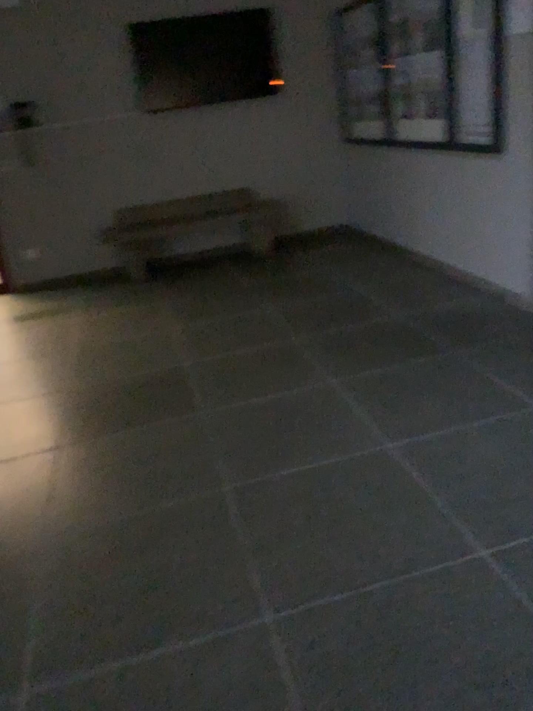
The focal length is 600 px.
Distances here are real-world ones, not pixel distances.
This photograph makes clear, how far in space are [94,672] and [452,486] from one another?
1312 millimetres

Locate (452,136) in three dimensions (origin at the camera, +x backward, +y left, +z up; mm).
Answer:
(-3895, -1224, 1383)

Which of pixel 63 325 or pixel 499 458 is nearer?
pixel 499 458

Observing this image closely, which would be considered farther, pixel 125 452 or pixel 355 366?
pixel 355 366

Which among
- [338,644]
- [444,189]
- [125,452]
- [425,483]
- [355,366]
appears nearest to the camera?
[338,644]

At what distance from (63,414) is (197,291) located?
201 cm

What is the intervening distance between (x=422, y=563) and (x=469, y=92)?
296 cm

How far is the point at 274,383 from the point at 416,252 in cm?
225

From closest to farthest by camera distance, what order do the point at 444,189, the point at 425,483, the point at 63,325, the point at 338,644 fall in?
the point at 338,644 → the point at 425,483 → the point at 444,189 → the point at 63,325

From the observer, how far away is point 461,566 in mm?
1791

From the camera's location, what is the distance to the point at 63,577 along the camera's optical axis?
200 centimetres

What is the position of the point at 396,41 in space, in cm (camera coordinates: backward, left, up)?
(-436, -96, 224)

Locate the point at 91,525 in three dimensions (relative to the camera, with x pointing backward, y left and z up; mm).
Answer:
(-2248, 655, -668)

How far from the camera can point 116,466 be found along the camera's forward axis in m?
2.60

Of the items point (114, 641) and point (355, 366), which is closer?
point (114, 641)

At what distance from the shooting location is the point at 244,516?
216 centimetres

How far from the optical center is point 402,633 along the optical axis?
1.61 m

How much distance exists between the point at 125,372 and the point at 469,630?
247 centimetres

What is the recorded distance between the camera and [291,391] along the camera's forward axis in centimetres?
301

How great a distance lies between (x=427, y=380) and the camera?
292 centimetres

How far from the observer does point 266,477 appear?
2.36 m

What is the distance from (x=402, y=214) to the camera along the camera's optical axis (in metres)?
4.84

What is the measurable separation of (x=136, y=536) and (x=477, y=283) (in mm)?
2861
